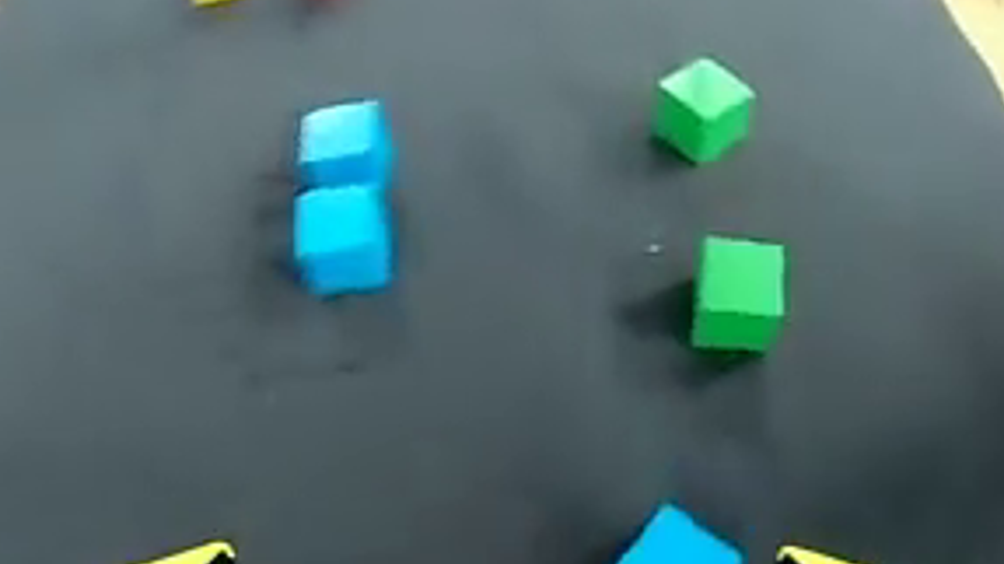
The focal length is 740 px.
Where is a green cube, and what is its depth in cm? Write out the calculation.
Location: (743, 274)
Endpoints: (735, 352), (746, 244)
Size in the image = sqrt((746 - 735)**2 + (352 - 244)**2) = 109 px
Actual size ~ 4.0 cm
Depth = focal length * actual size / size in the image = 740 * 4.0 / 109 = 27.2 cm
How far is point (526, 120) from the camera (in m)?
0.338
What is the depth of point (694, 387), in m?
0.265
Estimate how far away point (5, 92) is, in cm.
39.7
